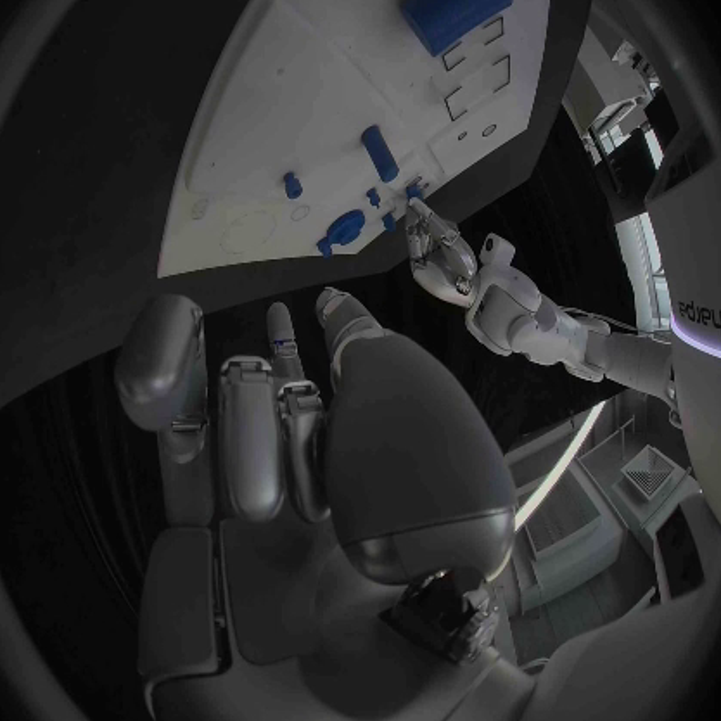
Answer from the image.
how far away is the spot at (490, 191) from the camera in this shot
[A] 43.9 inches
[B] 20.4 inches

[B]

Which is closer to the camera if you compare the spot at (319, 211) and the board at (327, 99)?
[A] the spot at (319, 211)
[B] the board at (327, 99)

[B]

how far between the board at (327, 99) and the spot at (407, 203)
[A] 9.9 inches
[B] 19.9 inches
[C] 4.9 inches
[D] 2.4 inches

[A]

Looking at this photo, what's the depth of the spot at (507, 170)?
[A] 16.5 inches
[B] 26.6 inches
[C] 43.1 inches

[A]

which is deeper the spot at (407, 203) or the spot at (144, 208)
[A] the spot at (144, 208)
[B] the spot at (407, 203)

[B]

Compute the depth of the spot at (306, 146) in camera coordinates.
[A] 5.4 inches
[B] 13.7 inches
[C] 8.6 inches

[A]

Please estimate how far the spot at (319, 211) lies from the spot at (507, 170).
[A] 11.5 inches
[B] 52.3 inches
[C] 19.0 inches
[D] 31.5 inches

[C]

